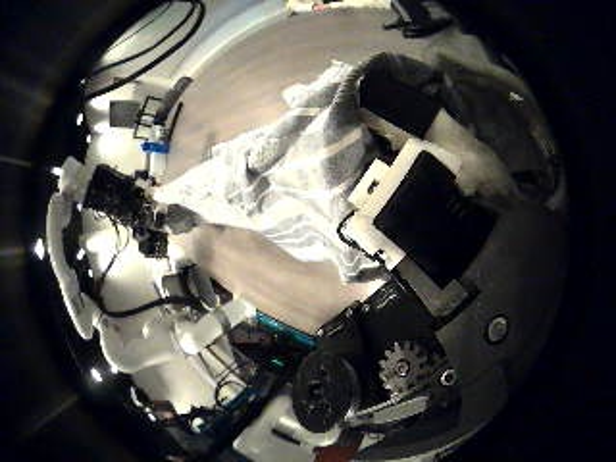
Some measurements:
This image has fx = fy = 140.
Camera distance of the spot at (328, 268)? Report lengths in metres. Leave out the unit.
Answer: 0.287
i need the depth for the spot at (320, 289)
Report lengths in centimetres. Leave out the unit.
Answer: 30.1
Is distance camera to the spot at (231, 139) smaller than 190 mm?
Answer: no
